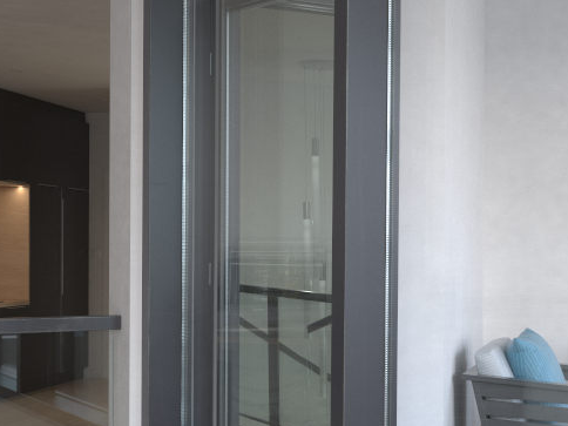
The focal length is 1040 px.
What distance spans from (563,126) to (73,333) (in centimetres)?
212

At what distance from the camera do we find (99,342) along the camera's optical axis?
3.72 meters

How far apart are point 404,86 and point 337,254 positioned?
0.45 metres

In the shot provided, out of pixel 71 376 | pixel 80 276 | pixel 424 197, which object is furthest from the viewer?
pixel 80 276

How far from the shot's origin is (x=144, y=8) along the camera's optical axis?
3713mm

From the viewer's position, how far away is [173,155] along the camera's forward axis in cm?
370

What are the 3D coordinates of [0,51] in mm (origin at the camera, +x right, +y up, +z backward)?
(-1965, 1122, -7551)

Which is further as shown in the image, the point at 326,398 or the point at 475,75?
the point at 326,398

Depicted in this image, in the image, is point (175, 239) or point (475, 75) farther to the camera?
point (175, 239)

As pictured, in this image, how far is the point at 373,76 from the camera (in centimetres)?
263

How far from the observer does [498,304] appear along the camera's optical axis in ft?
7.44

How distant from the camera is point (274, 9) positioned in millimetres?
3178

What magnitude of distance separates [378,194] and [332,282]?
0.25 meters

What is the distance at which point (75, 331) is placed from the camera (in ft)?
12.1

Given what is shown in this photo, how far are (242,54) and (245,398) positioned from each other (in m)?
1.09

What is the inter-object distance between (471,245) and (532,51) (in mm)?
458

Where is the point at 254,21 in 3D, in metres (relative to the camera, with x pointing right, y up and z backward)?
(-0.09, 0.59, -3.29)

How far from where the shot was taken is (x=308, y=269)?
297cm

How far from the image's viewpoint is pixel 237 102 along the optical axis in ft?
11.1

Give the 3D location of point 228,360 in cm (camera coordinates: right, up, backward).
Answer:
(-18, -48, -339)

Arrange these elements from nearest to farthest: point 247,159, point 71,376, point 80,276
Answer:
point 247,159 → point 71,376 → point 80,276

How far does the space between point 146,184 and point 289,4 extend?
0.92 meters

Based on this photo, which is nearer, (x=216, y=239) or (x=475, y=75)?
(x=475, y=75)
